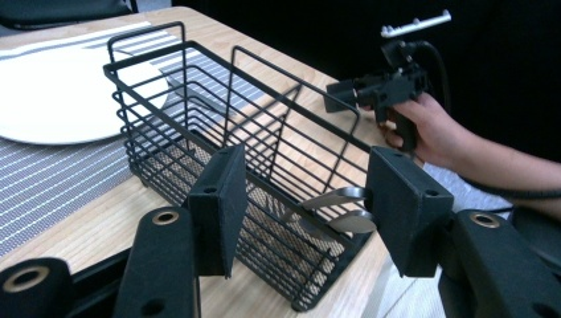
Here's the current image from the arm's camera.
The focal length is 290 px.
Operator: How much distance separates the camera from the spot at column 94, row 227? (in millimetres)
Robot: It's roughly 249 millimetres from the lens.
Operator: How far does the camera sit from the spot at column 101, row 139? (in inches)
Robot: Roughly 12.5 inches from the viewpoint.
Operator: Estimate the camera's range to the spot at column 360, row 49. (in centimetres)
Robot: 122.2 centimetres from the camera.
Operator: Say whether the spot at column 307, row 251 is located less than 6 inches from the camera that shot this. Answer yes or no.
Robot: no
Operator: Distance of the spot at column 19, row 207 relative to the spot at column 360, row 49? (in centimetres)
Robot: 124.1 centimetres or so.
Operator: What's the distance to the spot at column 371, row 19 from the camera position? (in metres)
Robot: I'd say 1.143 metres.
